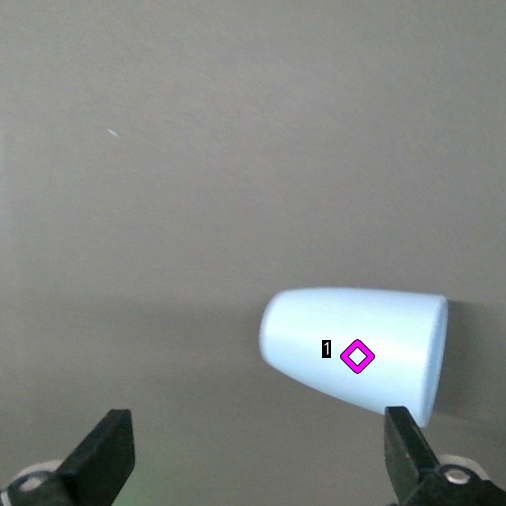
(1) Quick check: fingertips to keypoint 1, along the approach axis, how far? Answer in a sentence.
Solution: The approach depth from the fingertips to keypoint 1 is about 79 mm.
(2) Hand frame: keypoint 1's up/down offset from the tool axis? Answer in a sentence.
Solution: In the wrist camera image, the vertical offset of keypoint 1 from the gripper's pointing line is 8 mm up.
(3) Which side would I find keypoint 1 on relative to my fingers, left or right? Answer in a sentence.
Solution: The lateral correction needed for keypoint 1 is to the right.
